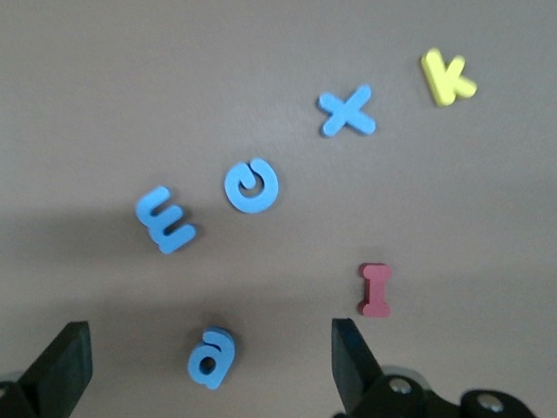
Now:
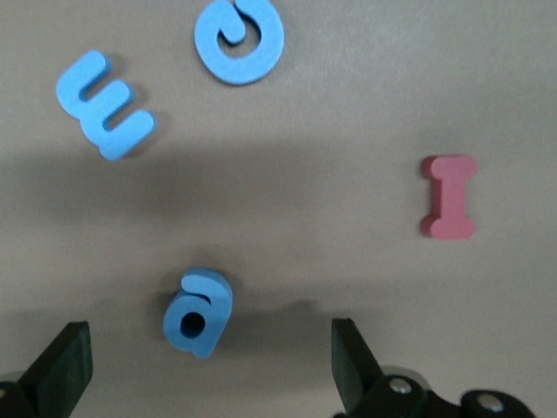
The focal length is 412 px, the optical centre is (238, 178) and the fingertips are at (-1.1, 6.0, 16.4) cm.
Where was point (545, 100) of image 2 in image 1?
[434, 233]
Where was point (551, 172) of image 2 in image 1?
[438, 278]
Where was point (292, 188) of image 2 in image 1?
[278, 277]
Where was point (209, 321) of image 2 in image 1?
[219, 363]
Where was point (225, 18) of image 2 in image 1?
[243, 174]
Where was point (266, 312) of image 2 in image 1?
[256, 360]
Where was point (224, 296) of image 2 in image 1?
[230, 347]
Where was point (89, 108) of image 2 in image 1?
[155, 221]
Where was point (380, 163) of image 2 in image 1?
[333, 266]
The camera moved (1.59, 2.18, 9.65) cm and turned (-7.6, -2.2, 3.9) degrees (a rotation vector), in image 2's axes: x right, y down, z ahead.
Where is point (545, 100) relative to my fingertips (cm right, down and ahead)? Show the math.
In image 1: (434, 233)
Lens distortion: small
Corrected for the turn = (434, 233) rotated by (7.6, 2.2, -3.9) degrees = (454, 164)
Disparity in x = 454 - 545 = -91 px
Pixels from centre = 454 - 238 = 216 px
Depth = (focal length * move right - pixels from centre * move ahead) / disparity = (412 * 1.59 - 216 * 9.65) / (-91) = (655.08 - 2084.4) / (-91) = -1429.32 / (-91) = 15.7 cm
Right of the camera: about 11.9 cm
Down from the camera: about -3.0 cm
Offset = (right, down, depth) - fingertips = (11.9, -3.0, 15.7) - (-1.1, 6.0, 16.4) = (13.0, -9.0, -0.7) cm
Is that point where the fingertips would close? no
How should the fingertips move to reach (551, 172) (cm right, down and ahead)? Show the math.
In image 1: (438, 278)
Lens distortion: small
Corrected for the turn = (438, 278) rotated by (7.6, 2.2, -3.9) degrees = (458, 209)
Disparity in x = 458 - 551 = -93 px
Pixels from centre = 458 - 238 = 220 px
Depth = (focal length * move right - pixels from centre * move ahead) / disparity = (412 * 1.59 - 220 * 9.65) / (-93) = (655.08 - 2123) / (-93) = -1467.92 / (-93) = 15.8 cm
Right of the camera: about 12.2 cm
Down from the camera: about -0.2 cm
Offset = (right, down, depth) - fingertips = (12.2, -0.2, 15.8) - (-1.1, 6.0, 16.4) = (13.3, -6.2, -0.6) cm
Is that point where the fingertips would close? no
